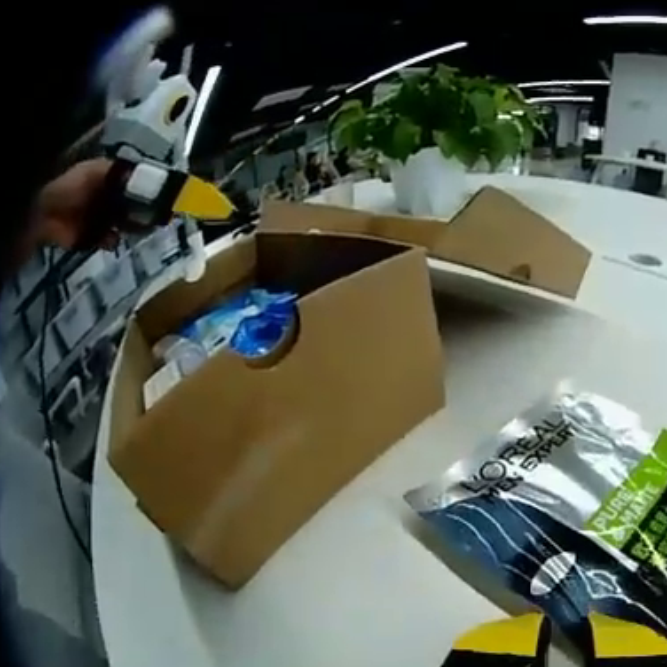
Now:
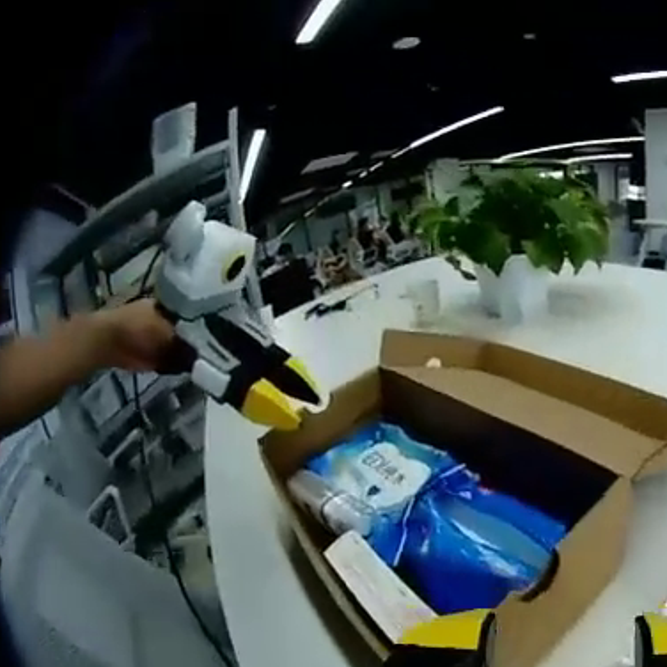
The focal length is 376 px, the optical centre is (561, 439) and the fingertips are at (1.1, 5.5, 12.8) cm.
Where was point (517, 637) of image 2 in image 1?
[241, 418]
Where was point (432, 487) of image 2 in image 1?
[258, 315]
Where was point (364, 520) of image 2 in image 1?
[190, 355]
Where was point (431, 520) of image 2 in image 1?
[237, 335]
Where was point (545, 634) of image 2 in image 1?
[317, 455]
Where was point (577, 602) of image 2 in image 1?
[375, 429]
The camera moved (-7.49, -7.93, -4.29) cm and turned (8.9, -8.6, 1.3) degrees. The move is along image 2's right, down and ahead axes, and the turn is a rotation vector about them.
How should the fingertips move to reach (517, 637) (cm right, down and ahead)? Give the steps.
Match in image 1: (241, 418)
Lens distortion: too large to triangulate
Depth ≈ 15.9 cm
Right of the camera ≈ -2.1 cm
Down from the camera ≈ 9.3 cm
From the fingertips = (right, down, depth) - fingertips = (-2.1, 9.3, 15.9) - (1.1, 5.5, 12.8) = (-3.2, 3.8, 3.1) cm
Would closing now pinch that exact spot? no
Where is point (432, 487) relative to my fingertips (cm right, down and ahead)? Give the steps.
Match in image 1: (258, 315)
Lens distortion: too large to triangulate
Depth ≈ 25.3 cm
Right of the camera ≈ -9.1 cm
Down from the camera ≈ 3.4 cm
From the fingertips = (right, down, depth) - fingertips = (-9.1, 3.4, 25.3) - (1.1, 5.5, 12.8) = (-10.2, -2.1, 12.5) cm
Would closing now pinch that exact spot? no
